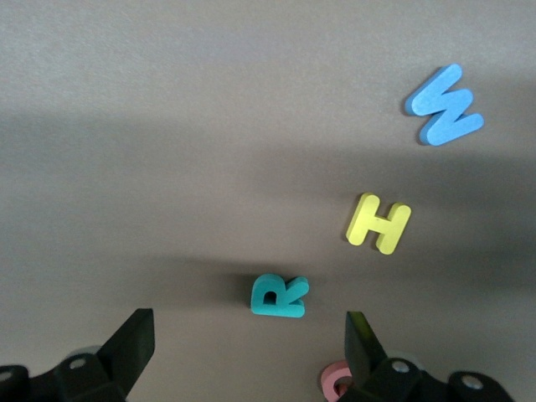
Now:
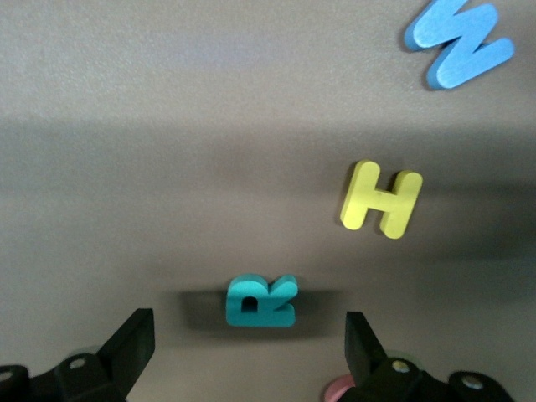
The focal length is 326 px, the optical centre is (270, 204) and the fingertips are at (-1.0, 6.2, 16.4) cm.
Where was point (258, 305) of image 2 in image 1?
[277, 298]
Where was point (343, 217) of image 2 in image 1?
[349, 235]
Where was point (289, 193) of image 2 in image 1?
[301, 205]
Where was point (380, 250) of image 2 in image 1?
[375, 262]
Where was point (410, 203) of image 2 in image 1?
[400, 228]
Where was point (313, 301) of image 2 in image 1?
[319, 297]
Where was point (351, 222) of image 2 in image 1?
[354, 239]
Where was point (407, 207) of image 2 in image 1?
[398, 231]
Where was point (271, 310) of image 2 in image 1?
[287, 303]
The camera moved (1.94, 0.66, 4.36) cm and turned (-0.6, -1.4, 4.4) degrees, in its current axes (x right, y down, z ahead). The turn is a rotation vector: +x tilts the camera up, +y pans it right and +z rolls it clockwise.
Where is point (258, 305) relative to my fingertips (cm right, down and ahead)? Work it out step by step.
In image 1: (277, 298)
Lens distortion: small
With the camera's turn undone = (277, 298) rotated by (0.6, 1.4, -4.4) degrees = (292, 293)
Disparity in x = 292 - 258 = 34 px
Pixels from centre = 292 - 270 = 22 px
Depth = (focal length × move right - pixels from centre × move ahead) / disparity = (326 × 1.94 - 22 × 4.36) / 34 = (632.44 - 95.92) / 34 = 536.52 / 34 = 15.8 cm
Right of the camera = (x - centre x) × depth / focal length = (258 - 270) × 15.8 / 326 = -0.6 cm
Down from the camera = (y - centre y) × depth / focal length = (305 - 204) × 15.8 / 326 = 4.9 cm
Offset = (right, down, depth) - fingertips = (-0.6, 4.9, 15.8) - (-1.0, 6.2, 16.4) = (0.4, -1.3, -0.6) cm
Between the fingers? maybe
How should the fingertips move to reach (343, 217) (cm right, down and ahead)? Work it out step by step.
In image 1: (349, 235)
Lens distortion: small
With the camera's turn undone = (349, 235) rotated by (0.6, 1.4, -4.4) degrees = (359, 225)
Disparity in x = 359 - 343 = 16 px
Pixels from centre = 359 - 270 = 89 px
Depth = (focal length × move right - pixels from centre × move ahead) / disparity = (326 × 1.94 - 89 × 4.36) / 16 = (632.44 - 388.04) / 16 = 244.4 / 16 = 15.3 cm
Right of the camera = (x - centre x) × depth / focal length = (343 - 270) × 15.3 / 326 = 3.4 cm
Down from the camera = (y - centre y) × depth / focal length = (217 - 204) × 15.3 / 326 = 0.6 cm
Offset = (right, down, depth) - fingertips = (3.4, 0.6, 15.3) - (-1.0, 6.2, 16.4) = (4.4, -5.6, -1.1) cm
Between the fingers? no
